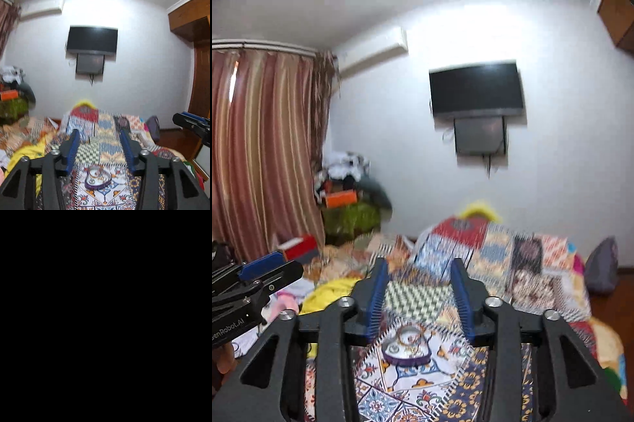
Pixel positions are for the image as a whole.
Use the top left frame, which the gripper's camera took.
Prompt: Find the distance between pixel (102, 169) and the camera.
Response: 0.373 m

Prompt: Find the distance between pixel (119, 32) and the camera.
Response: 1.430 m

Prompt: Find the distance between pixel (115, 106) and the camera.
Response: 1.744 m

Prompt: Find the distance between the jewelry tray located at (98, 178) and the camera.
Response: 0.334 m

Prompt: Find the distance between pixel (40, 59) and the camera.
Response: 1.399 m

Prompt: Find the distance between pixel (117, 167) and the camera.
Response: 0.424 m

